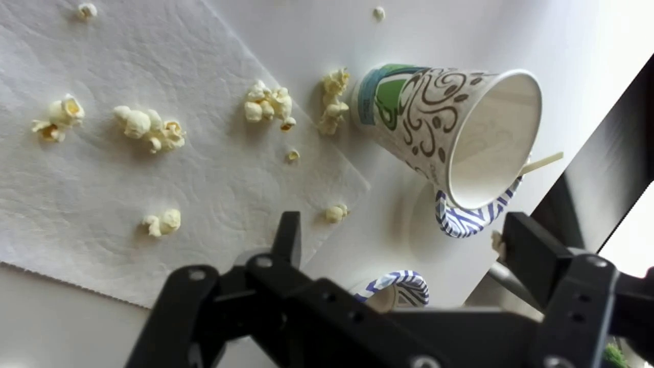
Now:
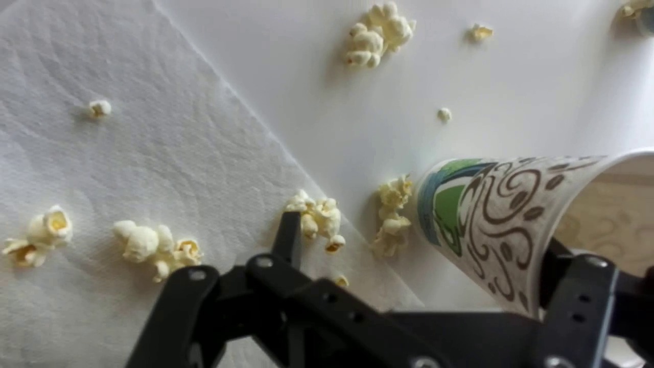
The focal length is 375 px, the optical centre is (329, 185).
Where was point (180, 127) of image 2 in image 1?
[155, 26]
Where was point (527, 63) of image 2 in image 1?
out of view
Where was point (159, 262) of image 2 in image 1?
[153, 139]
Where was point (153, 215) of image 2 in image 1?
[141, 102]
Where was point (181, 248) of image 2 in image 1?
[167, 128]
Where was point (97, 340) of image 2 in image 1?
[111, 196]
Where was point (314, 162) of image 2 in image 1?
[269, 57]
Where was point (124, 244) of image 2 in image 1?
[124, 124]
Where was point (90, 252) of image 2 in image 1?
[96, 131]
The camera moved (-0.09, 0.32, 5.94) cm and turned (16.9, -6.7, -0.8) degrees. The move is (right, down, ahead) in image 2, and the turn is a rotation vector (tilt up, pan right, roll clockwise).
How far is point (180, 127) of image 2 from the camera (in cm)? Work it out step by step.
In image 1: (155, 26)
Lens distortion: small
Without the rotation = (155, 26) rotated by (-16.9, 6.7, 0.8) degrees = (218, 147)
Disparity in x = 218 - 180 = 38 px
Pixels from centre = 218 - 329 = -111 px
Depth = (focal length × move right - pixels from centre × move ahead) / disparity = (375 × (-0.09) - (-111) × 5.94) / 38 = (-33.75 - (-659.34)) / 38 = 625.59 / 38 = 16.5 cm
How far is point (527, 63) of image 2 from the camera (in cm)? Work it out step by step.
In image 1: out of view, so can't triangulate
Estimated depth ≈ 26.2 cm
